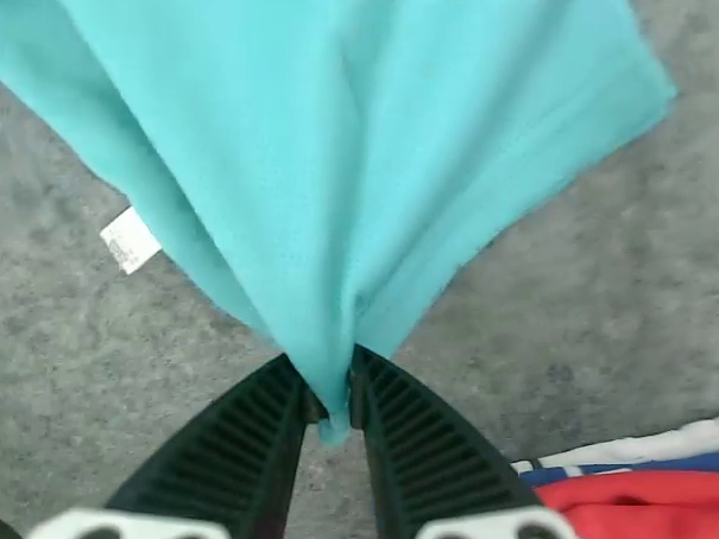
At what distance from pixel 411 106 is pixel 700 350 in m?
0.15

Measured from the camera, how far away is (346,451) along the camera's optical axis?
0.20 meters

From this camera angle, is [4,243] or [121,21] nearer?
[121,21]

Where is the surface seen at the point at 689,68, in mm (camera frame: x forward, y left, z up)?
(166, -104, 63)

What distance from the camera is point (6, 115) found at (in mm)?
148

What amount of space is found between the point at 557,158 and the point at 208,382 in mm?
134

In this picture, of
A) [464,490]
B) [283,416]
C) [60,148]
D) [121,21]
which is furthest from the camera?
[60,148]

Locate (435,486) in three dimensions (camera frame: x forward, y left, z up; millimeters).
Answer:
(87, -12, -35)

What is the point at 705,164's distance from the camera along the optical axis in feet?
0.58

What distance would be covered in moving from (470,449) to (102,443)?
14.5cm

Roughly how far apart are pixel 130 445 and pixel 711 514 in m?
0.19

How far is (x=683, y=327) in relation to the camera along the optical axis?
0.650 feet

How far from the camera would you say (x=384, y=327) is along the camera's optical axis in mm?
160

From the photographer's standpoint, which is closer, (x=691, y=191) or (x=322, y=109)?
(x=322, y=109)

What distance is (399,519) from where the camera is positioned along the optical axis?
81mm

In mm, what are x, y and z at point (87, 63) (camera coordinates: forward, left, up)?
(135, 67, 51)

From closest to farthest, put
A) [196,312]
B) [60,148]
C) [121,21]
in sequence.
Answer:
1. [121,21]
2. [60,148]
3. [196,312]

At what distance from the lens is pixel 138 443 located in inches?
7.44

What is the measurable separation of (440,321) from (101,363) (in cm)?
11.3

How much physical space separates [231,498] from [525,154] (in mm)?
121

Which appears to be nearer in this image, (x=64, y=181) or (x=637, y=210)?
(x=64, y=181)

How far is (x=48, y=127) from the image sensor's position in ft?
0.49

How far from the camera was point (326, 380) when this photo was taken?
5.06 inches
